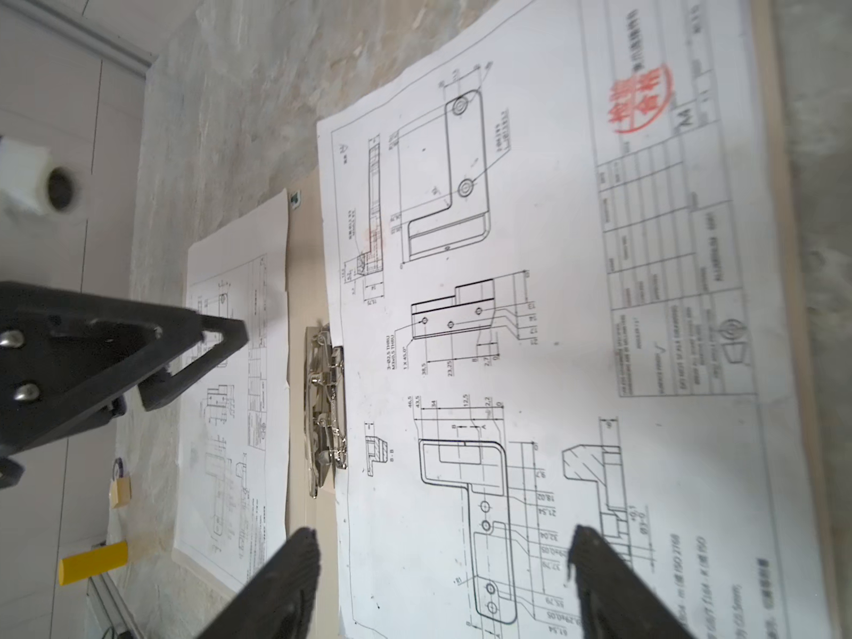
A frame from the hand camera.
- Which side of the red stamp, right or left as the camera sees it, would you poke so that it slides farther from the metal clip?
- Left.
- Pushing the red stamp away from the metal clip: left or right, camera view?
- Right.
- Pulled directly away from the camera, would the red stamp lead the way ahead of the metal clip?
- No.
- For the red stamp and the metal clip to be equally far from the camera by moving only the metal clip, should the metal clip go toward the camera or away from the camera?
- Toward the camera.
